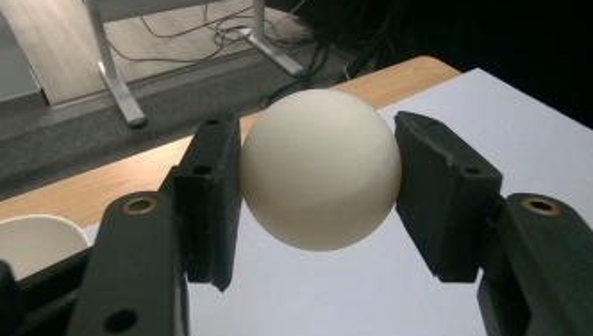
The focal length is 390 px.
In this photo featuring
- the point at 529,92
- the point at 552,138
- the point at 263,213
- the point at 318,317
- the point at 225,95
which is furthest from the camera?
the point at 225,95

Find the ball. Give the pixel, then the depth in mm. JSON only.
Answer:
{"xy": [320, 168], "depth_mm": 98}

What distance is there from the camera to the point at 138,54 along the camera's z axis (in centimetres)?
198.0

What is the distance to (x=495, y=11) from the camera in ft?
4.338

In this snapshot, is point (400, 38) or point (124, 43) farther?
point (124, 43)

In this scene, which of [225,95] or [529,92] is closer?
[529,92]

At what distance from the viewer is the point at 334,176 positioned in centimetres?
9.8

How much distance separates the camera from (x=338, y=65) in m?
2.024

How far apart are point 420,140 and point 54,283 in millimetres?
86

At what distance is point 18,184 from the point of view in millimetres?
1282

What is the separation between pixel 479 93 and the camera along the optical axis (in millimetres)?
591

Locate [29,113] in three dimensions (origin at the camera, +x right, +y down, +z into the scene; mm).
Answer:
(-1086, -221, 1558)

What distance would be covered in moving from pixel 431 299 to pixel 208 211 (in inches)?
11.93

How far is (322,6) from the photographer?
6.364 feet

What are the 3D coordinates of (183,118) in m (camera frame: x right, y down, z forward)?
(-0.472, -0.204, 1.612)

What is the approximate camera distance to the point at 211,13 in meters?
2.425

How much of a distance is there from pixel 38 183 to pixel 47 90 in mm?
598

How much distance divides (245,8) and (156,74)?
92.8cm
